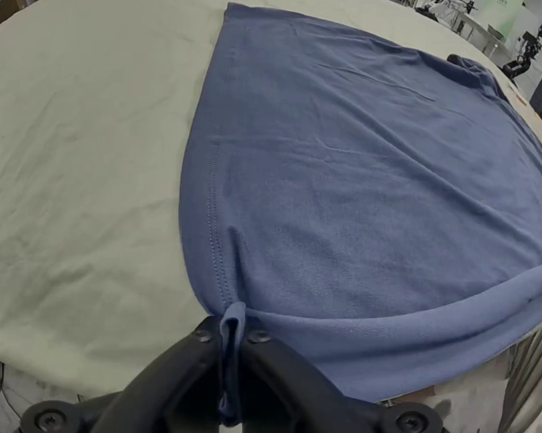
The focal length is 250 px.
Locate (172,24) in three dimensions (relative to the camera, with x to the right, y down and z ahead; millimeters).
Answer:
(-116, -245, 240)

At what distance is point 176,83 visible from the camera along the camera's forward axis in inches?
7.11

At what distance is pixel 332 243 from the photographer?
0.586 ft

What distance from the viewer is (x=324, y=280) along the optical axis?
0.546 feet

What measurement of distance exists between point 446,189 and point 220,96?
9.30 inches

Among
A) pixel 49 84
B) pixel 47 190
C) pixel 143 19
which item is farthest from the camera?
pixel 143 19

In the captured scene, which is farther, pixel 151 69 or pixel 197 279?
pixel 151 69

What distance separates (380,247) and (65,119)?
0.267 metres

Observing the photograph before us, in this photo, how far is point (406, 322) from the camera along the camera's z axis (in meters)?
0.166

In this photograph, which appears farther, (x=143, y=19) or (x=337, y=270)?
(x=143, y=19)

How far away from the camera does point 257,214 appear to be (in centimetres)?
17.3

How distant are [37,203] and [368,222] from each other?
0.238m

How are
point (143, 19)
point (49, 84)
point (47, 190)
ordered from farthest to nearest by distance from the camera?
1. point (143, 19)
2. point (49, 84)
3. point (47, 190)

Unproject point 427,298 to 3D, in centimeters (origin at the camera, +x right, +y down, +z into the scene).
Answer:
(13.1, 6.7, 17.9)

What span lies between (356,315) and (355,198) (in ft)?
0.293

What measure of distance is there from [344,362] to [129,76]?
289 millimetres

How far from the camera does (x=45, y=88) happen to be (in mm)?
151

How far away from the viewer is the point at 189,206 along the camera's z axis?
0.158 meters

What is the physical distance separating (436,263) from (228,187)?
189 mm

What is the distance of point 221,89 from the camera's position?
0.202 metres

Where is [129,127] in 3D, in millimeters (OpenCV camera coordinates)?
(-99, -64, 151)

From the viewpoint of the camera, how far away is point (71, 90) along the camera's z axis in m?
0.155

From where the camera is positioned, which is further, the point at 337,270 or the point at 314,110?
the point at 314,110
